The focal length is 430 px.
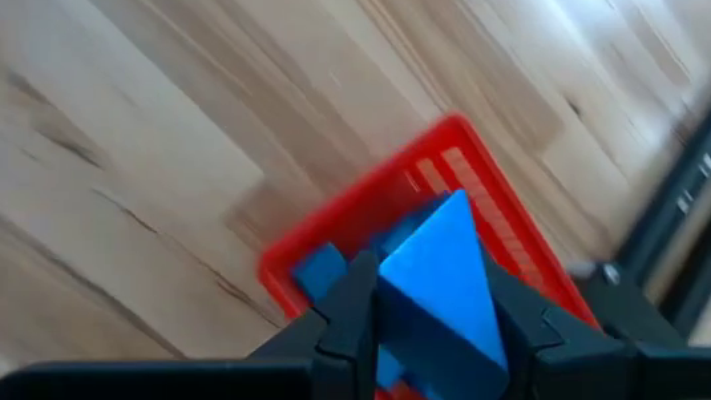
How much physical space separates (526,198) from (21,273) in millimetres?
269

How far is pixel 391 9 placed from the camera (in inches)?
9.91

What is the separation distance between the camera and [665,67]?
0.318 metres

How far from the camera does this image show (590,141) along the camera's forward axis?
0.956 feet

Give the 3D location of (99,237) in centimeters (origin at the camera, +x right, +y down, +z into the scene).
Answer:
(-11.7, 1.7, 20.2)

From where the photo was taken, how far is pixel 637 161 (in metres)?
0.304

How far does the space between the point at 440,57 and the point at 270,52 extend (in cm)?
10.2

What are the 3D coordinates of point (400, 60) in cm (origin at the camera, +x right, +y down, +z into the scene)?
(2.7, -8.2, 25.2)

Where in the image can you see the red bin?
(477, 174)

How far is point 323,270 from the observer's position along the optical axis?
216mm

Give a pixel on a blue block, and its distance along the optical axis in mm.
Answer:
[443, 294], 78 mm

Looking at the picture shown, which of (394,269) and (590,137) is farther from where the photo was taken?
(590,137)

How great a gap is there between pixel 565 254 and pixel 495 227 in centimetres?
9.5

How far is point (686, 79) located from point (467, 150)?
253mm

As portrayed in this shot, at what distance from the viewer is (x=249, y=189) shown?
22.3cm

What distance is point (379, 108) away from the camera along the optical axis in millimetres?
246

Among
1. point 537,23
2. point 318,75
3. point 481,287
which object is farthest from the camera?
point 537,23

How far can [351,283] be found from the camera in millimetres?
86

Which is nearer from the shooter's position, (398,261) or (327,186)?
(398,261)
